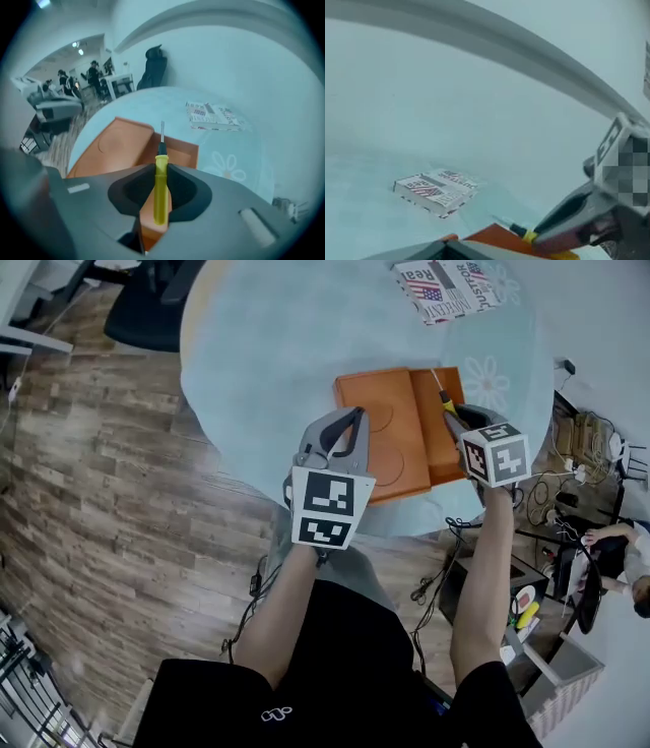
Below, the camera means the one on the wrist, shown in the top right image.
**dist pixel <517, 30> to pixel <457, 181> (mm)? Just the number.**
790

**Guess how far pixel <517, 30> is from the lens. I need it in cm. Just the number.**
92.1

